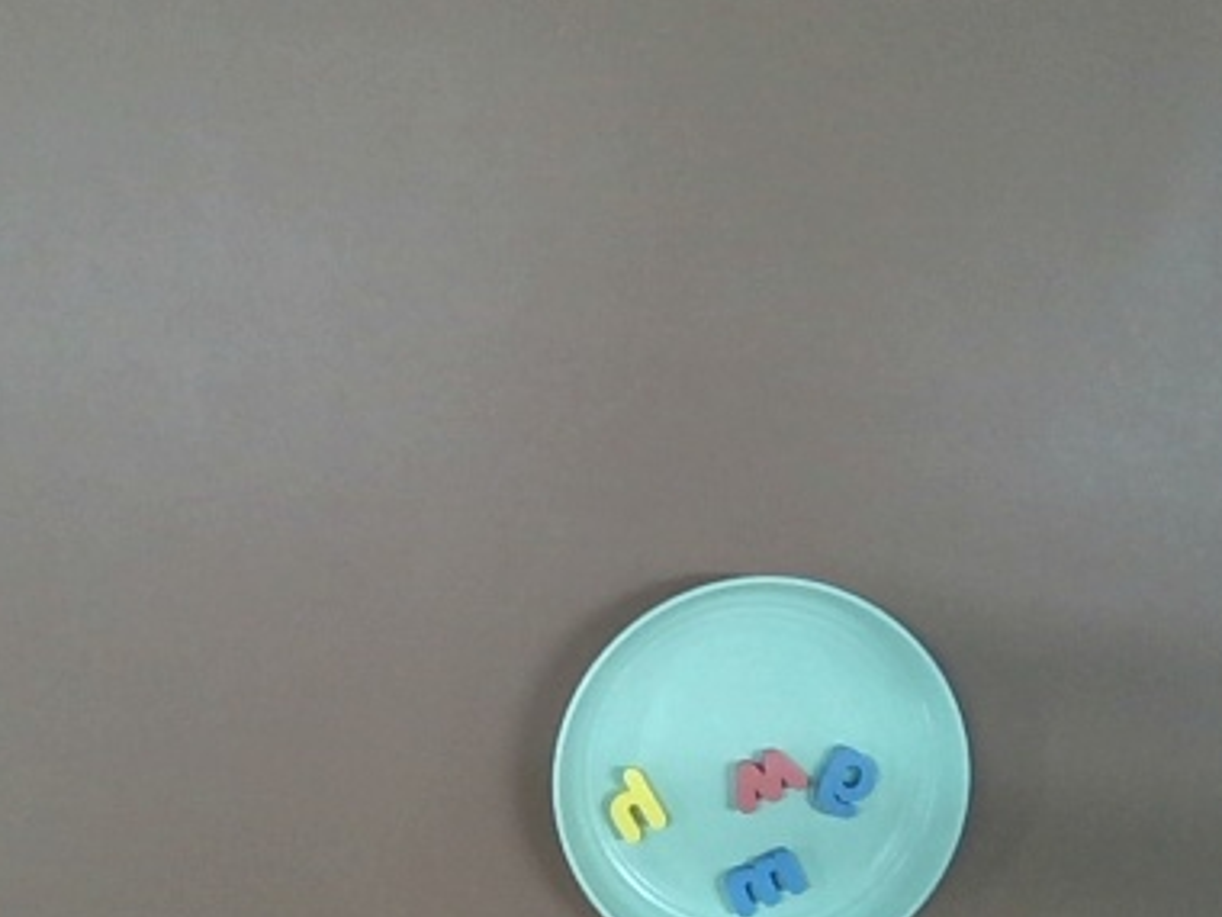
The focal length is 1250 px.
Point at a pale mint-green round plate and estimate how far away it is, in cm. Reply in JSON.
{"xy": [744, 667], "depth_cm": 61.0}
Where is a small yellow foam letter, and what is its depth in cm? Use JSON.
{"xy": [638, 812], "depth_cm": 61.5}
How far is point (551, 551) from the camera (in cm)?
60.8
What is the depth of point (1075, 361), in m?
0.594
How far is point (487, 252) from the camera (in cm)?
59.1
